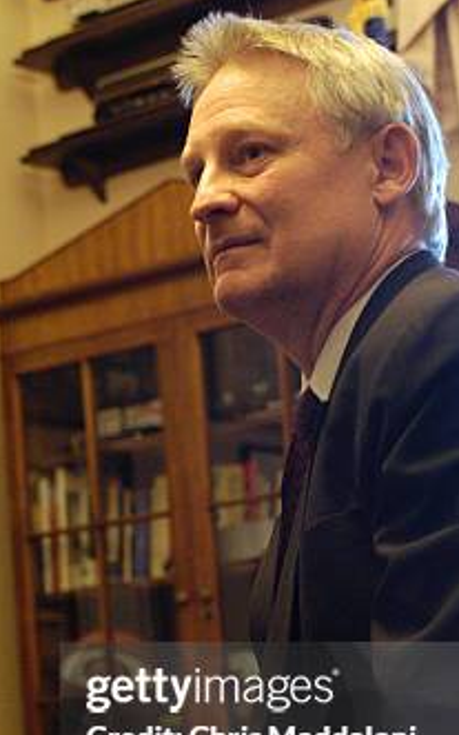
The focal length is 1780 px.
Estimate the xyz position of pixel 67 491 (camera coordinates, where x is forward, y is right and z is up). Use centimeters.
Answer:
(493, -45, -35)

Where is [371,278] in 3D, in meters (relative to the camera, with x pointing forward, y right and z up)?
(1.70, 0.13, 0.08)

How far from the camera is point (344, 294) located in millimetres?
1705

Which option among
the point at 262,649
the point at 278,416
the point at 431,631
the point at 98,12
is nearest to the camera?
the point at 431,631

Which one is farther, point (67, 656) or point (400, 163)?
point (67, 656)

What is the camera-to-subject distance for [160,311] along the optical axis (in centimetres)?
470

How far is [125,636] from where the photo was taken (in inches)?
184

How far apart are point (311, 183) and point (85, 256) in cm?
321

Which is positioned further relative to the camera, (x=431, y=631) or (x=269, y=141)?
(x=269, y=141)

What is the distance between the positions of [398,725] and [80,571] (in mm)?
3565

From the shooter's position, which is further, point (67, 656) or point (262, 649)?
point (67, 656)

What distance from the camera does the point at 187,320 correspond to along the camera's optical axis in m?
4.64

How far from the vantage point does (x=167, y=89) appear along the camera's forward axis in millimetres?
5184

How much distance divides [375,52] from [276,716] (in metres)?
0.66

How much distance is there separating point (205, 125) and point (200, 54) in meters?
0.09

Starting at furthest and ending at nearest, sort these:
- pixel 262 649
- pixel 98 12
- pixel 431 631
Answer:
pixel 98 12 → pixel 262 649 → pixel 431 631

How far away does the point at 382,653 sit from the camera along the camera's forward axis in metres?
1.38

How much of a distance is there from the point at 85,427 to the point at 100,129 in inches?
38.3

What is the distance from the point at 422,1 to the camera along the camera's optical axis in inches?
173

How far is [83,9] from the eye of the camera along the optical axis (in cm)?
545

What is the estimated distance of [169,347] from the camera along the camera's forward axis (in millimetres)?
4675

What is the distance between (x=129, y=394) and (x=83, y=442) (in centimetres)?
23

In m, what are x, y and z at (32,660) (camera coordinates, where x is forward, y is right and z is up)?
(4.93, -0.55, -0.82)
